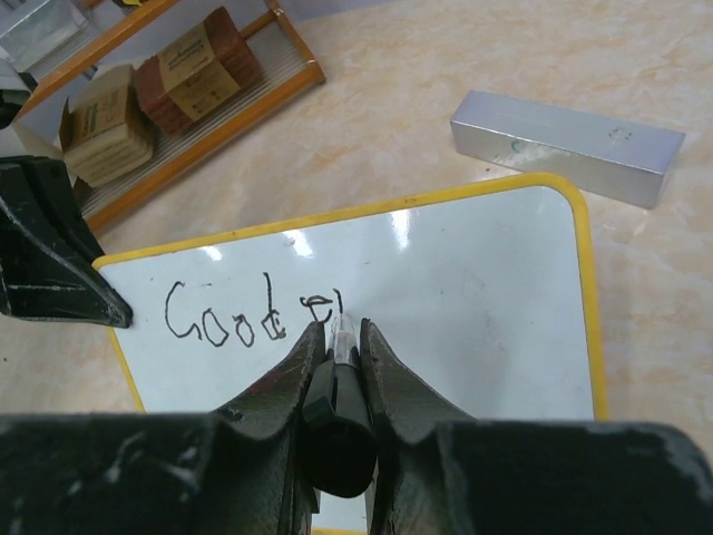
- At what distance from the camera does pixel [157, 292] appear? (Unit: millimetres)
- About 279 mm
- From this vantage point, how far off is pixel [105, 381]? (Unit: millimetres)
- About 457 mm
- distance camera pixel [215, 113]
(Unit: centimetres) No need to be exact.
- About 57 cm
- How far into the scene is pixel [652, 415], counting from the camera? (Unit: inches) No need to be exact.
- About 11 in
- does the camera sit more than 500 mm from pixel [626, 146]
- No
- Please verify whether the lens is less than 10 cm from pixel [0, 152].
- No
